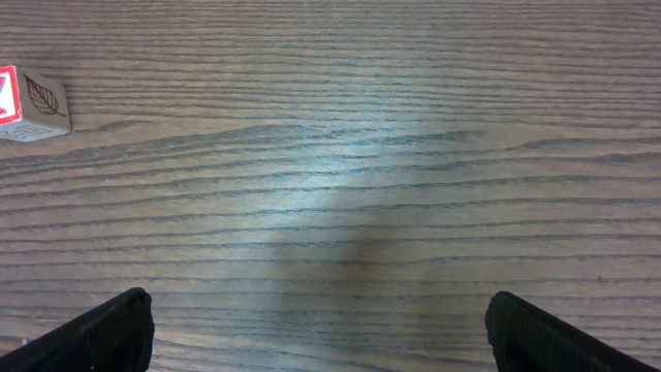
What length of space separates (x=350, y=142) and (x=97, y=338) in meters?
0.14

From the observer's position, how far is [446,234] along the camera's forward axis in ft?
0.58

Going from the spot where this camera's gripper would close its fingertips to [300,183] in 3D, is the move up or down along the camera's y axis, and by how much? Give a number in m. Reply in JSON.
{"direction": "up", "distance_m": 0.035}

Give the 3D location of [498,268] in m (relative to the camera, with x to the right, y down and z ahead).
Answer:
(0.090, 0.044, 0.175)

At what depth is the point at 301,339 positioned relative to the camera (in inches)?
7.12

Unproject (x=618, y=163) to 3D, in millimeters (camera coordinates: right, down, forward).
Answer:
(151, -11, 173)

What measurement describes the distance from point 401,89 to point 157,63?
5.56 inches

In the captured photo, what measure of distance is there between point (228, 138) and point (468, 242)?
0.14 meters

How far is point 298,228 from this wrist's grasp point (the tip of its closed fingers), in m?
0.09

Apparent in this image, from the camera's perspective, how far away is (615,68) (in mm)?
175

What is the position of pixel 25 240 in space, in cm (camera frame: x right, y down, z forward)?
(-17.8, 3.3, 19.6)

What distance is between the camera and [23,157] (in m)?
0.20

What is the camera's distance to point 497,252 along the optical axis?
17.5 centimetres

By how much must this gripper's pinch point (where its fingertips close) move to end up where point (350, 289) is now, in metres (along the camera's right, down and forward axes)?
(0.013, 0.022, 0.085)

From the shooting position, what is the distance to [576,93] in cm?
17.6

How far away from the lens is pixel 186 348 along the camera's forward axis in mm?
185

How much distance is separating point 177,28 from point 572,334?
0.731 feet

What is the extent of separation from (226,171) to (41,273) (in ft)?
0.41

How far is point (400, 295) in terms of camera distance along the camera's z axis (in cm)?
17.8

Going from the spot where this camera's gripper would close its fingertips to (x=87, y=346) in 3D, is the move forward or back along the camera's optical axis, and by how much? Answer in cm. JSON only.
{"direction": "back", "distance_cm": 2.6}

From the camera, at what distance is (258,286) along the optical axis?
7.24 inches

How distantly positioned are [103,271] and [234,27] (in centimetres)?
15.9

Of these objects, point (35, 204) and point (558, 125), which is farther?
point (35, 204)
